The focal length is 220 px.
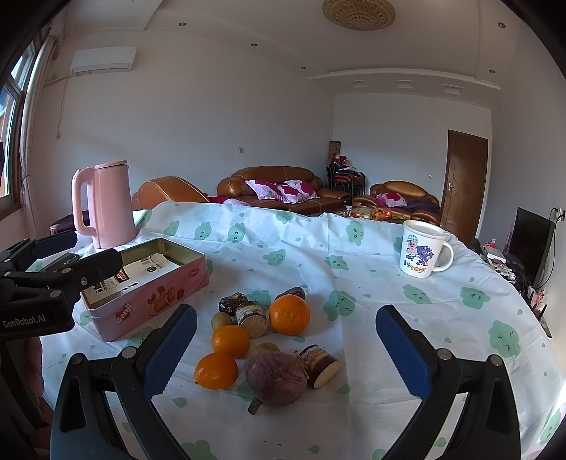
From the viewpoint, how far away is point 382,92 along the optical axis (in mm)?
3436

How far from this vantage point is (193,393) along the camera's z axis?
0.490 feet

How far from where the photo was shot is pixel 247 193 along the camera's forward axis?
2651 mm

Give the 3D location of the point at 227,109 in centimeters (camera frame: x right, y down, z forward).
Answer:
(-81.3, -188.2, 253.8)

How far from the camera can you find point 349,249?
480 mm

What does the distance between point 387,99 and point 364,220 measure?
460.1cm

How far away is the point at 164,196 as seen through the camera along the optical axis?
51.17 inches

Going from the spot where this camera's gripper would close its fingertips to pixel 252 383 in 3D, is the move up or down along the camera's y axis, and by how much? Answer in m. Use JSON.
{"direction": "down", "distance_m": 0.072}

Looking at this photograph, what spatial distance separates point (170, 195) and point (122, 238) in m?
0.965

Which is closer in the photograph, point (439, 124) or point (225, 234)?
point (225, 234)

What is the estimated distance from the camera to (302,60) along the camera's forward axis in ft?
9.033

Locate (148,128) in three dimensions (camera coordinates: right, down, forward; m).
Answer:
(-1.567, -1.322, 1.859)

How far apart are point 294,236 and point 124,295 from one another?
37.7cm

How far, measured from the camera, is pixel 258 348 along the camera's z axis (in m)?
0.193

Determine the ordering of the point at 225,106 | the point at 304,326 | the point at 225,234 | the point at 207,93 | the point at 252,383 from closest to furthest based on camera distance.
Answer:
the point at 252,383 → the point at 304,326 → the point at 225,234 → the point at 207,93 → the point at 225,106

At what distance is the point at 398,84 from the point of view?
2.866 m

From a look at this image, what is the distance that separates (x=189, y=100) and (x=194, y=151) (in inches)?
28.17

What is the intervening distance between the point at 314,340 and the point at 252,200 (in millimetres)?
2310

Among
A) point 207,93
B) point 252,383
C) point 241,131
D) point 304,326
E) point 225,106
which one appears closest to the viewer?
point 252,383

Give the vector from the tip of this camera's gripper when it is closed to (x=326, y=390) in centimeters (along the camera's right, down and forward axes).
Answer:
(3.6, 9.9, 3.6)

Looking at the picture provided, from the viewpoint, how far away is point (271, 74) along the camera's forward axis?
2.814 m

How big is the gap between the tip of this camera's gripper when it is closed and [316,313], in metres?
0.162

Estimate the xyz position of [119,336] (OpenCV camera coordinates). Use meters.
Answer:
(-0.204, 0.113, 0.190)

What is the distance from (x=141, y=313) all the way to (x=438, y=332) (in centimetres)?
39.5

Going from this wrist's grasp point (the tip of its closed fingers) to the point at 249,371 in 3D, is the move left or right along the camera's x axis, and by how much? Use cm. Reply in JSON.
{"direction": "left", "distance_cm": 3.0}

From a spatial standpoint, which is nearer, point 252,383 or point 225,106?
point 252,383

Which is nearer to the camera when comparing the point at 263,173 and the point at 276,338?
the point at 276,338
